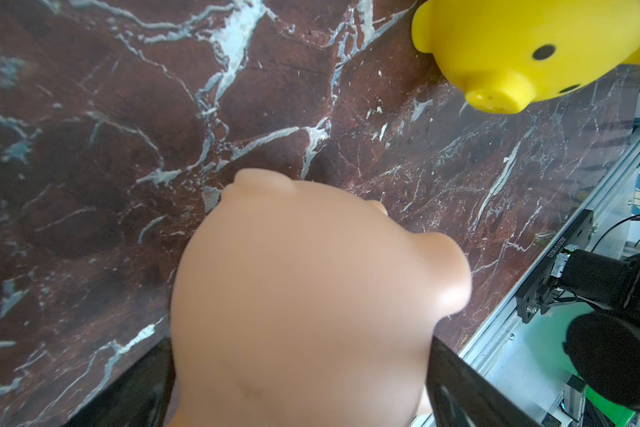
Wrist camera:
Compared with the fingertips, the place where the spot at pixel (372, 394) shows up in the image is lower.
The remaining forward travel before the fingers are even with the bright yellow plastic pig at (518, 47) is 3.0in.
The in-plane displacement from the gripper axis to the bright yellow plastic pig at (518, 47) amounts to 4.2in to the right and 3.9in up.
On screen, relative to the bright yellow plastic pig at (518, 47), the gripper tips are lower.
